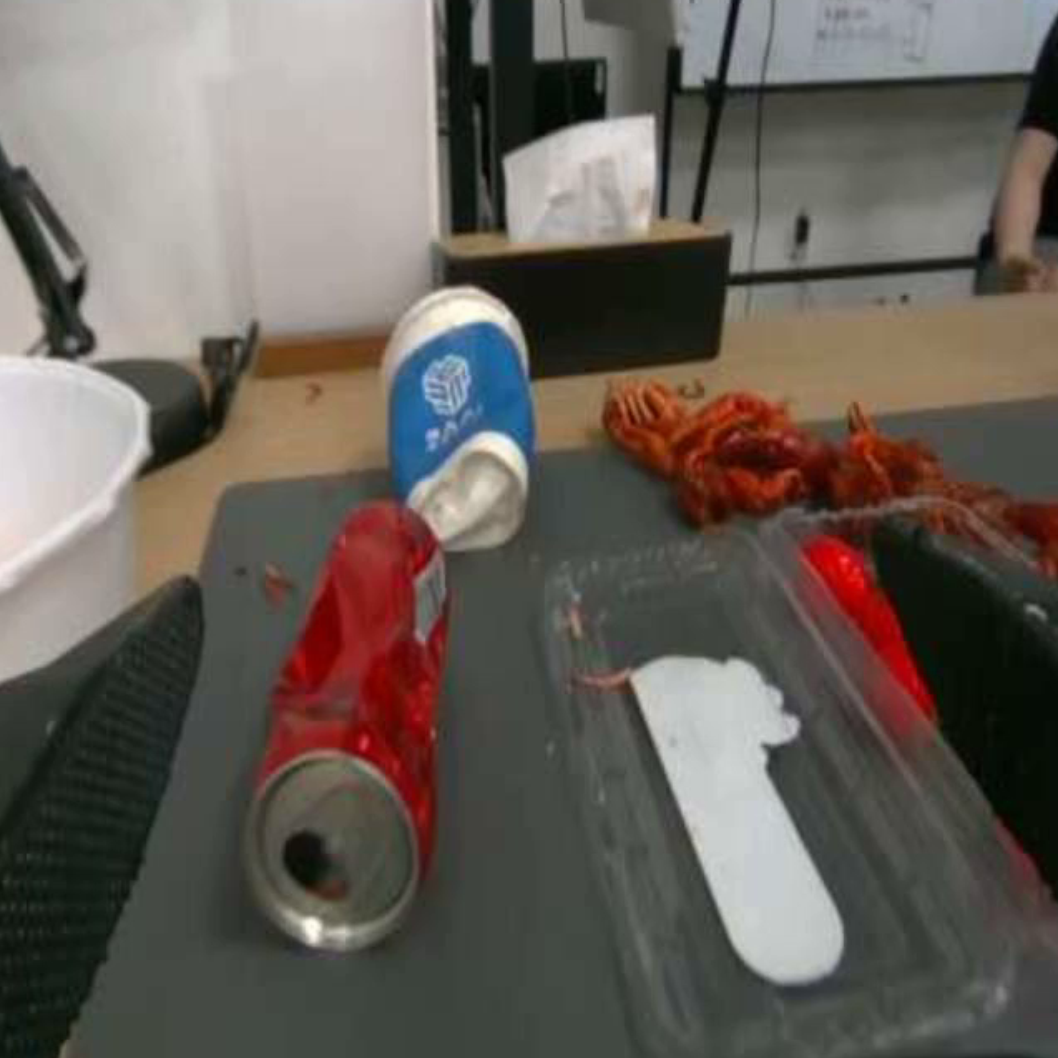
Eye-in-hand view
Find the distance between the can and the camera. 9.8 in
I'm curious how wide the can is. 2.2 in
